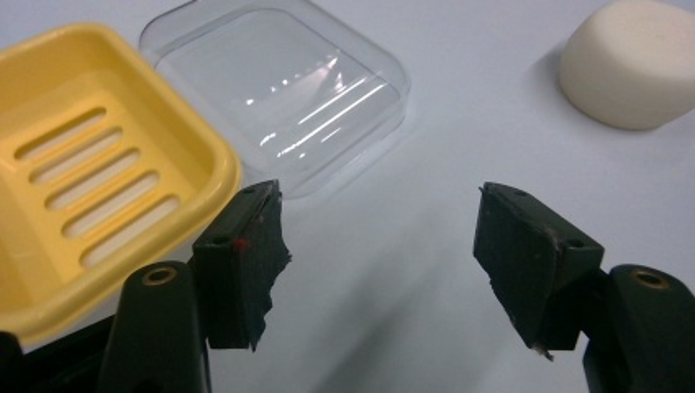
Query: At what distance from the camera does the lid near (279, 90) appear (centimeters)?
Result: 20 centimetres.
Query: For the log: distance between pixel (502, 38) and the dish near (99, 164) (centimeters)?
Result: 24 centimetres.
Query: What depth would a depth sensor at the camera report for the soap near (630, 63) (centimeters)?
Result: 16 centimetres.
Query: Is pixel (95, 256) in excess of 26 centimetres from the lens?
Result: No.
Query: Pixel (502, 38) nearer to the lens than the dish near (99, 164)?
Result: No.
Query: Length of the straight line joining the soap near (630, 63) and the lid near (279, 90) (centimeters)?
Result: 17 centimetres.
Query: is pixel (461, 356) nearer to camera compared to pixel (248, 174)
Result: Yes.
